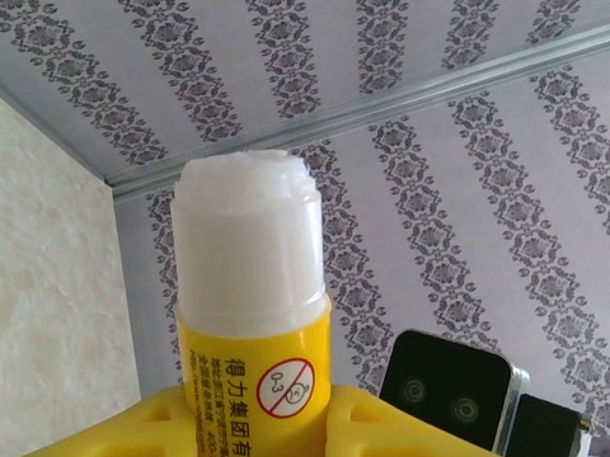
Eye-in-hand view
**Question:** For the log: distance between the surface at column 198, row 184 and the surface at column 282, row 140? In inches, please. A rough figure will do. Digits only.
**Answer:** 32

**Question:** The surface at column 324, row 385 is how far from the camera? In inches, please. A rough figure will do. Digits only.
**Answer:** 3

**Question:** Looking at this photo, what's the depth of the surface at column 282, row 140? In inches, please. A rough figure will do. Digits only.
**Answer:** 34

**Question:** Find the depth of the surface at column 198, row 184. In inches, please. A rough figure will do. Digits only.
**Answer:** 3

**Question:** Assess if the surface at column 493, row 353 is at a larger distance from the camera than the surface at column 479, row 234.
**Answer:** no

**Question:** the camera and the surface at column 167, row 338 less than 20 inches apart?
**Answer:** no

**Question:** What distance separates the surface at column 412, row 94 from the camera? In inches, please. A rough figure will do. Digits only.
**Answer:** 33

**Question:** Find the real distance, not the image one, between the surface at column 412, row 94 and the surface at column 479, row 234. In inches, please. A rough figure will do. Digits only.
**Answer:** 10

